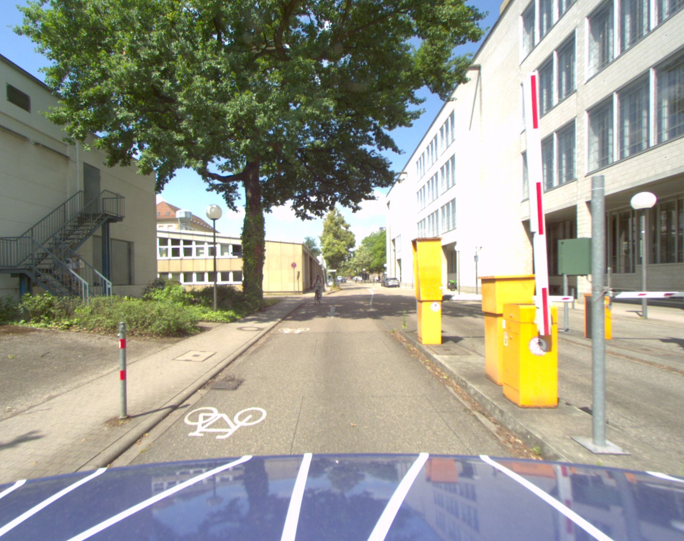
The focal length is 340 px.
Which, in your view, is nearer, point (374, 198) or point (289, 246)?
point (374, 198)

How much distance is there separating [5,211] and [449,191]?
34.0 m

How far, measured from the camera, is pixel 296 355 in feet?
23.8

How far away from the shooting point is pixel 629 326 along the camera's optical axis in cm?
1057

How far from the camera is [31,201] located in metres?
11.2

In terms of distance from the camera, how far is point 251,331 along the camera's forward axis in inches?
390

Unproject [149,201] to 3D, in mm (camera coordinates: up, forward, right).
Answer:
(3909, 18664, -11080)

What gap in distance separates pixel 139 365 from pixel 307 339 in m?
4.19

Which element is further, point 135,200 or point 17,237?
point 135,200

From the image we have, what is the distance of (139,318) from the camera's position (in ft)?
24.3

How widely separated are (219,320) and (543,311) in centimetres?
936

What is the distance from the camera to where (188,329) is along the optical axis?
27.8 ft

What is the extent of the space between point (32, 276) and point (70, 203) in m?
4.89

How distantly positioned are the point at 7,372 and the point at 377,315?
10.5 meters

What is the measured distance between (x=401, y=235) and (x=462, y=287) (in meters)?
29.0

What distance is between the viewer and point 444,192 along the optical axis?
1477 inches

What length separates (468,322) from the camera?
1084 cm

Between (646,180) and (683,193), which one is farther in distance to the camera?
(683,193)

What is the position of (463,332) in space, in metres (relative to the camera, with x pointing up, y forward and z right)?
(-1.63, 9.27, 3.09)

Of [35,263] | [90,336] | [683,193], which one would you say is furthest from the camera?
[683,193]

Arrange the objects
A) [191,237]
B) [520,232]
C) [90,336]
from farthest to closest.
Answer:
[191,237]
[520,232]
[90,336]

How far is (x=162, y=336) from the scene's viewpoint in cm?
768

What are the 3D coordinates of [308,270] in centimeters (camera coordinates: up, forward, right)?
(-5, 4704, -491)
